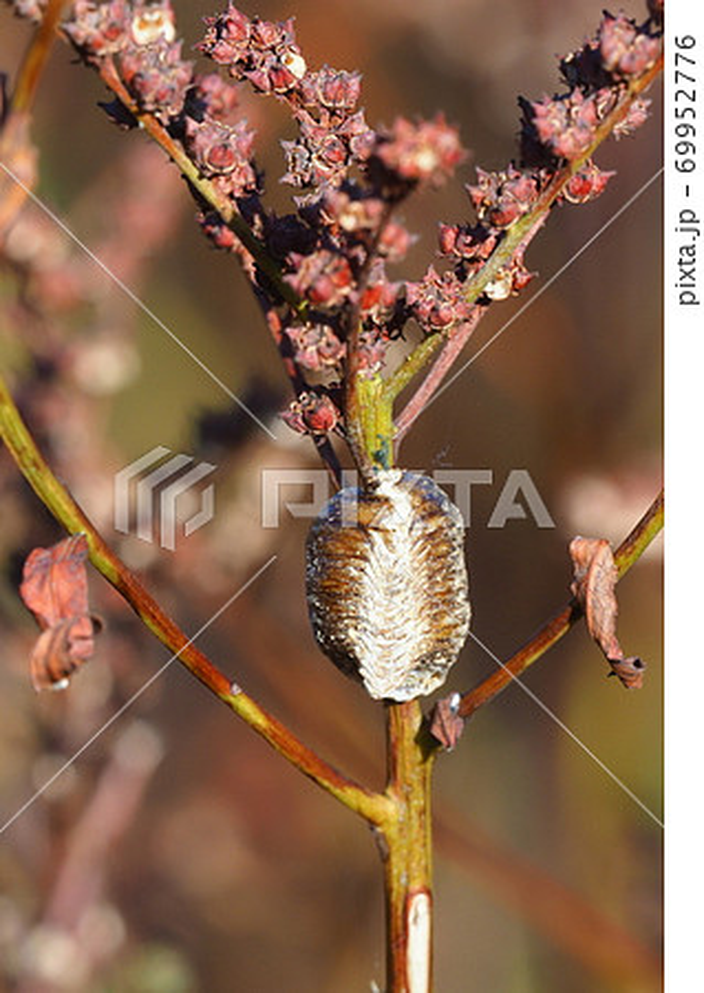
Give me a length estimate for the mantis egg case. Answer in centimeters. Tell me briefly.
Judging from the image, the mantis egg case is about 2.4 centimeters long.
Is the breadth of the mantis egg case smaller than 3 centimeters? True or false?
true
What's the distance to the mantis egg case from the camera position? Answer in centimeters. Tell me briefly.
From the lens, the mantis egg case is about 20.7 centimeters away.
